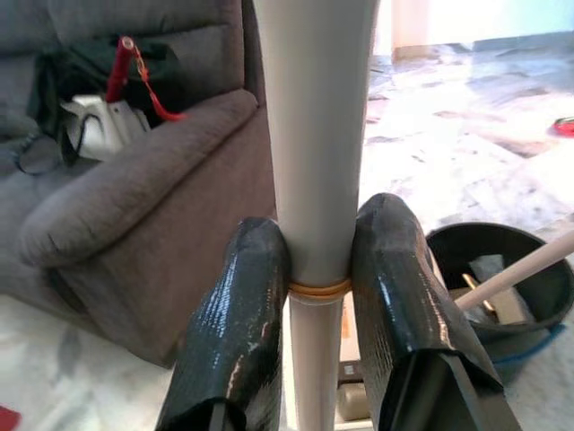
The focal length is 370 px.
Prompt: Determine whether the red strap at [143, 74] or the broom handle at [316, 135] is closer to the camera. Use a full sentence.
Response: For the red strap at [143, 74] versus the broom handle at [316, 135], closer to the camera is the broom handle.

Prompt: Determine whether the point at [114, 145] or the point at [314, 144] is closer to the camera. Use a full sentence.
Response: For the point at [114, 145] versus the point at [314, 144], closer to the camera is the point at [314, 144].

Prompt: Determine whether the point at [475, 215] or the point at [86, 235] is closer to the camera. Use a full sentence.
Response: For the point at [475, 215] versus the point at [86, 235], closer to the camera is the point at [86, 235].

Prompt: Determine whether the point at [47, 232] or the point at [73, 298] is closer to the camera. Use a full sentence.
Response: For the point at [47, 232] versus the point at [73, 298], closer to the camera is the point at [47, 232].

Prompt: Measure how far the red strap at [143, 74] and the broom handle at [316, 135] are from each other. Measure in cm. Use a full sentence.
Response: The distance from the red strap at [143, 74] to the broom handle at [316, 135] is 86.4 centimetres.

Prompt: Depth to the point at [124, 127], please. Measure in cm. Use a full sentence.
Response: In this image, the depth of the point at [124, 127] is roughly 95.4 centimetres.

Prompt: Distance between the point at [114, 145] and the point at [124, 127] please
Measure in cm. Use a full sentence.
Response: Going straight from the point at [114, 145] to the point at [124, 127] covers 5.5 centimetres.

